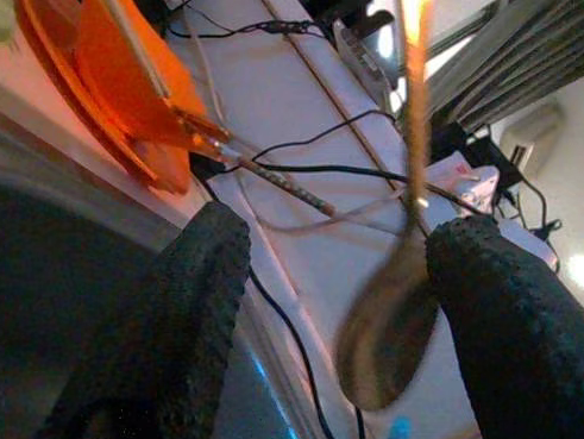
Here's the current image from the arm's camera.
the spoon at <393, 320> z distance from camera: 11.0 cm
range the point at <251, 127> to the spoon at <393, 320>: 51.9 cm
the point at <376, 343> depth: 11.2 cm
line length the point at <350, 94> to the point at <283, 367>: 32.7 cm
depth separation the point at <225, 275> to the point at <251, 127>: 52.0 cm
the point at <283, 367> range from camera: 46.5 cm
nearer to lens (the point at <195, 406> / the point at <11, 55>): The point at <195, 406>
